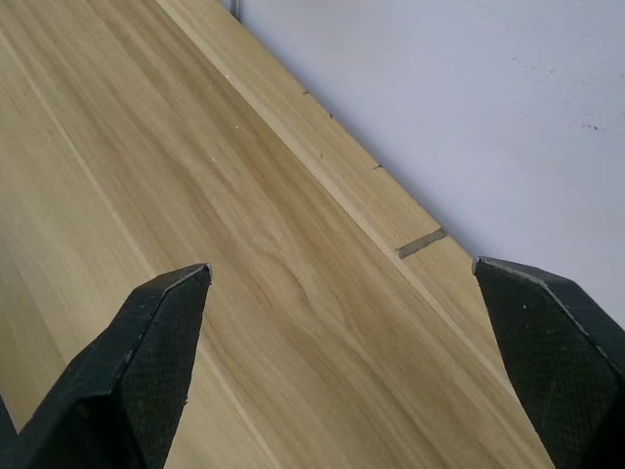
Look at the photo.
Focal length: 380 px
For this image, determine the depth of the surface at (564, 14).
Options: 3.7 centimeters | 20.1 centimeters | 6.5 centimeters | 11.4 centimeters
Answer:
20.1 centimeters
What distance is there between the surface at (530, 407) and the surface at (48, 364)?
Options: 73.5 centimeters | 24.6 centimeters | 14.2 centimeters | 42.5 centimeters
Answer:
24.6 centimeters
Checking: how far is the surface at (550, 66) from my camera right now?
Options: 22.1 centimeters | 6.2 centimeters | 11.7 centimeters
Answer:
22.1 centimeters
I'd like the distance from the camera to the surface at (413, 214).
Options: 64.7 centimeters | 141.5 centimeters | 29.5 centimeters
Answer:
29.5 centimeters
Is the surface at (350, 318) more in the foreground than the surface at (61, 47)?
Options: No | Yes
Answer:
Yes
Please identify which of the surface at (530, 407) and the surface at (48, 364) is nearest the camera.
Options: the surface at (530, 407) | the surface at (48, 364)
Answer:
the surface at (530, 407)
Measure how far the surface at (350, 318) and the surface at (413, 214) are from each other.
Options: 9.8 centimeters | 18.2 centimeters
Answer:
9.8 centimeters
